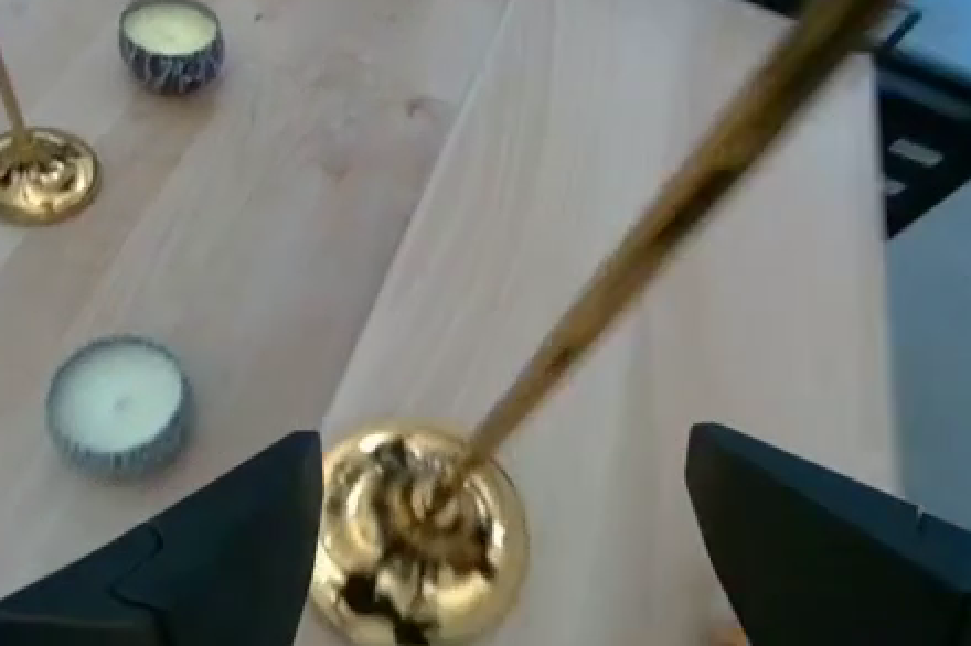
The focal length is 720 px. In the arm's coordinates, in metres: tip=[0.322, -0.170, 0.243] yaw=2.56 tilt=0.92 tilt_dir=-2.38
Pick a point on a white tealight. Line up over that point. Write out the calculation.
White tealight: at (115, 395)
Spot straight below the gripper: (368, 579)
Gap right in the image ≈ -0.094 m
Gap up in the image ≈ 0.100 m
Image right, in the arm's axes = (cos(yaw), sin(yaw)) = (cos(2.56), sin(2.56)) = (-0.836, 0.549)
Image up, in the arm's axes = (-sin(yaw), cos(yaw)) = (-0.549, -0.836)
Move = gap right × image right + gap up × image up = -0.094 × (-0.836, 0.549) + 0.100 × (-0.549, -0.836) = (0.024, -0.135) m
Goal = tip + move = (0.322, -0.170) + (0.024, -0.135) = (0.346, -0.305) m
Length of the move = √(0.024² + (-0.135)²) = 0.137 m
Lined up already (within 0.02 m)? 0.137 ≥ 0.02, so no
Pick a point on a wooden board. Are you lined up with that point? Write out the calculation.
Wooden board: at (744, 349)
Spot straight below the gripper: (368, 579)
Gap right in the image ≈ 0.139 m
Gap up in the image ≈ 0.090 m
Image right, in the arm's axes = (cos(yaw), sin(yaw)) = (cos(2.56), sin(2.56)) = (-0.836, 0.549)
Image up, in the arm's axes = (-sin(yaw), cos(yaw)) = (-0.549, -0.836)
Move = gap right × image right + gap up × image up = 0.139 × (-0.836, 0.549) + 0.090 × (-0.549, -0.836) = (-0.166, 0.001) m
Goal = tip + move = (0.322, -0.170) + (-0.166, 0.001) = (0.156, -0.169) m
Length of the move = √((-0.166)² + 0.001²) = 0.166 m
Lined up (within 0.02 m)? 0.166 ≥ 0.02, so no
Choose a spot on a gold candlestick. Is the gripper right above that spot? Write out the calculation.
Gold candlestick: at (34, 173)
Spot straight below the gripper: (368, 579)
Gap right in the image ≈ -0.168 m
Gap up in the image ≈ 0.234 m
Image right, in the arm's axes = (cos(yaw), sin(yaw)) = (cos(2.56), sin(2.56)) = (-0.836, 0.549)
Image up, in the arm's axes = (-sin(yaw), cos(yaw)) = (-0.549, -0.836)
Move = gap right × image right + gap up × image up = -0.168 × (-0.836, 0.549) + 0.234 × (-0.549, -0.836) = (0.012, -0.288) m
Goal = tip + move = (0.322, -0.170) + (0.012, -0.288) = (0.334, -0.458) m
Length of the move = √(0.012² + (-0.288)²) = 0.288 m
Lined up (within 0.02 m)? 0.288 ≥ 0.02, so no
